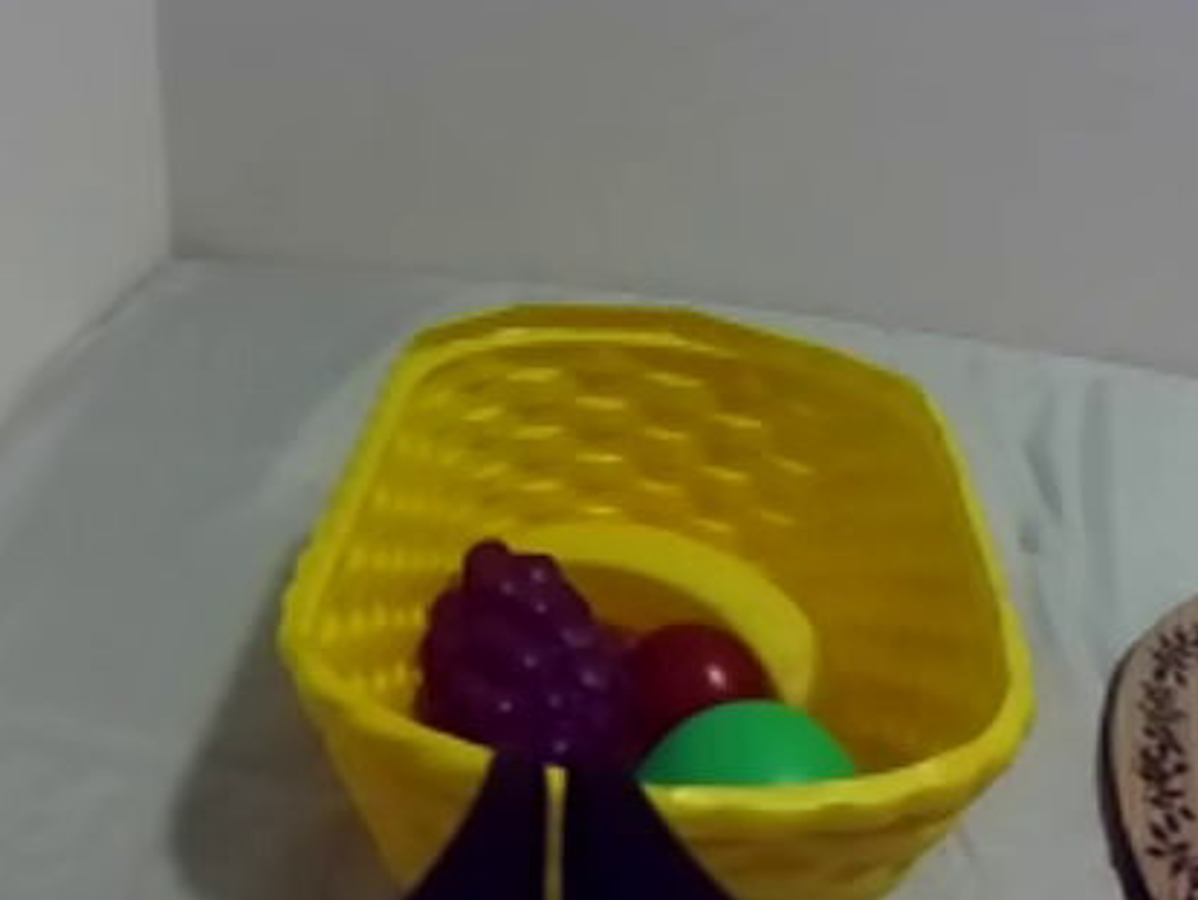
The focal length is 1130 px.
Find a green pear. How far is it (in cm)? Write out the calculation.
Position in the image: (745, 748)
Endpoints: (661, 743), (834, 743)
Span in pixels = 834 - 661 = 173 px
Physical span ≈ 4.9 cm
Depth = focal length · physical span / span in pixels = 1130 · 4.9 / 173 = 32.0 cm
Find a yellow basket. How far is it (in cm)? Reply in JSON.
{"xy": [423, 484], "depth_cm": 40.3}
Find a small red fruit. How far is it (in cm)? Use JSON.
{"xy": [695, 672], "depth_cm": 35.0}
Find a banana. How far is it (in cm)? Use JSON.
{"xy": [701, 580], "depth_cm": 41.0}
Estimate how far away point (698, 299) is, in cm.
71.0
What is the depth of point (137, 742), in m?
0.385
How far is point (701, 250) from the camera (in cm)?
69.5
